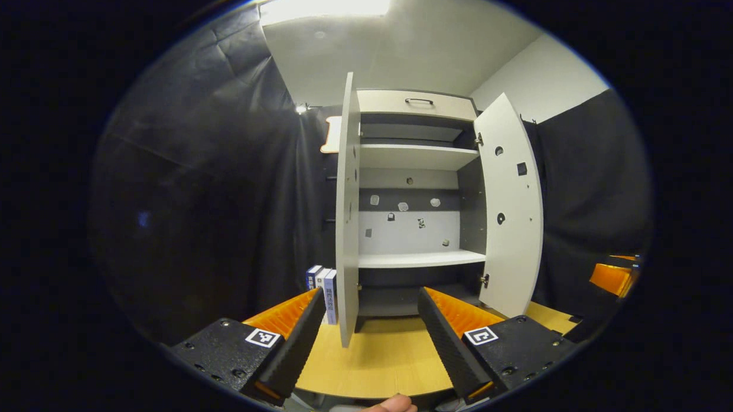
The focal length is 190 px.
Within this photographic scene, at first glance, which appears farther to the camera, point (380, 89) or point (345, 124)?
point (380, 89)

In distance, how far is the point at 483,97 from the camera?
1512 millimetres

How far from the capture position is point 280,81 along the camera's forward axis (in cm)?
68.3

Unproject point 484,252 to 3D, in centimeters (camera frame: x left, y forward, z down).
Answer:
(-44.4, 59.1, 20.0)

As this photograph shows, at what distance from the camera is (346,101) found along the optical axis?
0.38 m

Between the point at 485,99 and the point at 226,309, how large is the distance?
272.7cm

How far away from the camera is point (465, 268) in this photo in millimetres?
737

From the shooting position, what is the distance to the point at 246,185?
1.922ft

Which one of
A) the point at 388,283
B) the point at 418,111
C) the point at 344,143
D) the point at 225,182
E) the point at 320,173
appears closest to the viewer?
the point at 344,143

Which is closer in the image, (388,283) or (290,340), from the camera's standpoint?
(290,340)

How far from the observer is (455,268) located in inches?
33.07

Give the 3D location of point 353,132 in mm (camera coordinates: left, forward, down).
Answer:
(35, 463, -220)

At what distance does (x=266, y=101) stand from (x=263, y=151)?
26.3cm

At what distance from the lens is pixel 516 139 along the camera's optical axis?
0.37 m

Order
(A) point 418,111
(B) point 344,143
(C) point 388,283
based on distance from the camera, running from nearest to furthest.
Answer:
1. (B) point 344,143
2. (A) point 418,111
3. (C) point 388,283

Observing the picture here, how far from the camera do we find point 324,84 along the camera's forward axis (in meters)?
1.54

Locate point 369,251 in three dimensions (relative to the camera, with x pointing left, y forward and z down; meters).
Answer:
(-0.013, 0.864, 0.241)

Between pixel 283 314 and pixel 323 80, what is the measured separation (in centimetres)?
217.6

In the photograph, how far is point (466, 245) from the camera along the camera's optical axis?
2.497 feet

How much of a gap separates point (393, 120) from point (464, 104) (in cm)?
32.9

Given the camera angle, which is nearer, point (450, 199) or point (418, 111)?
point (418, 111)

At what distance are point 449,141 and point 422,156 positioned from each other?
1.048 feet

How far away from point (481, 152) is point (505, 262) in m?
0.45
